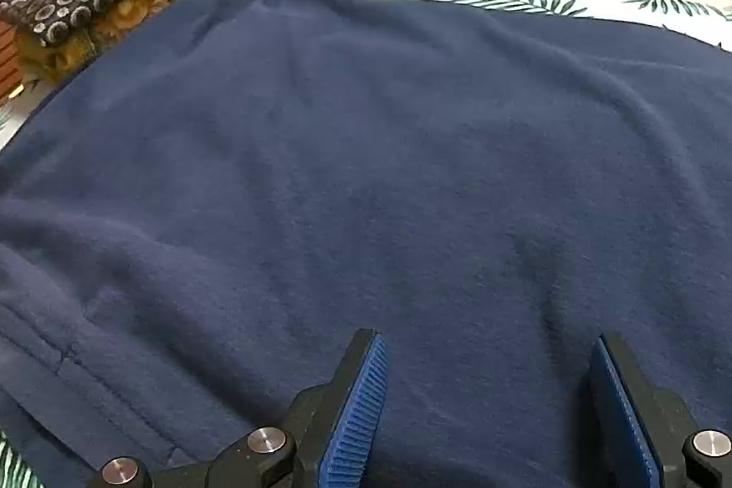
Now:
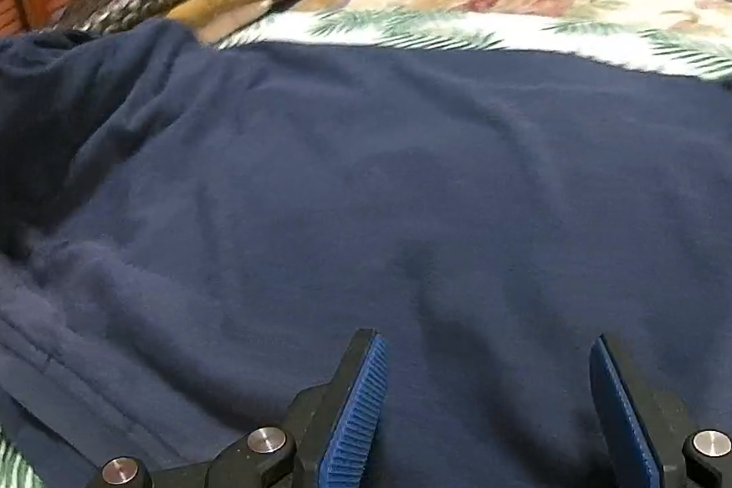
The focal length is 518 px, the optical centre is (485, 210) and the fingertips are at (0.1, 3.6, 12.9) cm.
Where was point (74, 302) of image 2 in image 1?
[95, 289]
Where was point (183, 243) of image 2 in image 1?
[230, 218]
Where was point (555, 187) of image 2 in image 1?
[678, 178]
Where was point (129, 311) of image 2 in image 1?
[164, 305]
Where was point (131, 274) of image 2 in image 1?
[166, 256]
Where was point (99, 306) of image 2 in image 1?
[125, 294]
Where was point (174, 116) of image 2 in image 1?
[221, 72]
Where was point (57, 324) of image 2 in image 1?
[74, 315]
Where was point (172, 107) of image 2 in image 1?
[219, 61]
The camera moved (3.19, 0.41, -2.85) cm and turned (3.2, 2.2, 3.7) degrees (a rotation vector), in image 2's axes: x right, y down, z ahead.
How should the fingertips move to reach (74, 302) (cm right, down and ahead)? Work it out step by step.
Same point in image 1: (95, 289)
Lens distortion: too large to triangulate
Depth ≈ 15.7 cm
Right of the camera ≈ -16.6 cm
Down from the camera ≈ 3.7 cm
Offset = (right, down, depth) - fingertips = (-16.6, 3.7, 15.7) - (0.1, 3.6, 12.9) = (-16.7, 0.1, 2.8) cm
Would closing now pinch that exact spot? no
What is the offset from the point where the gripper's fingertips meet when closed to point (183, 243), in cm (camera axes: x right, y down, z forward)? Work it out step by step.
Same point in image 1: (230, 218)
Lens distortion: too large to triangulate
Depth ≈ 18.7 cm
Right of the camera ≈ -12.4 cm
Down from the camera ≈ 1.3 cm
Offset = (right, down, depth) - fingertips = (-12.4, 1.3, 18.7) - (0.1, 3.6, 12.9) = (-12.5, -2.3, 5.8) cm
Would closing now pinch that exact spot? no
